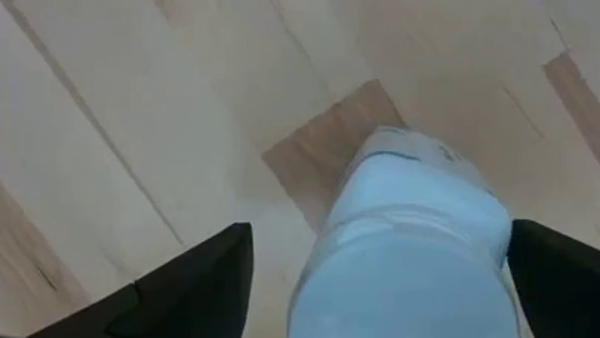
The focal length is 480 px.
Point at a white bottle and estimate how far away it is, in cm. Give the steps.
Pixel: (406, 325)
Edge pixels: (302, 274), (501, 274)
Span in the image = 501 - 302 = 199 px
Real span ≈ 3.3 cm
Depth = focal length × real span / span in the image = 480 × 3.3 / 199 = 8.0 cm
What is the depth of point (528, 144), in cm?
15.3
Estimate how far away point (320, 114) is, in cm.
15.8
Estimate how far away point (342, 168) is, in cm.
16.0
